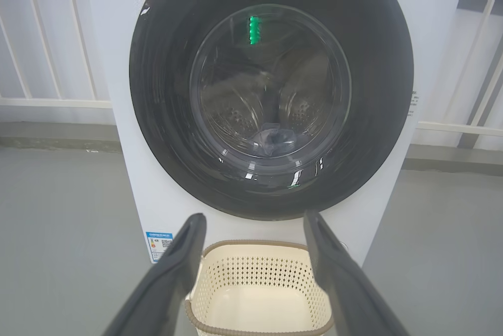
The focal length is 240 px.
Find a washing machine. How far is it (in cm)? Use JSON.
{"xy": [269, 91], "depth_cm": 47.3}
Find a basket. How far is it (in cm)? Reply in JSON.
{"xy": [258, 306], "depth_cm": 56.5}
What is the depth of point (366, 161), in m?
0.44
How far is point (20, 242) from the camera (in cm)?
66.9
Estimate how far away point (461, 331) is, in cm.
52.8
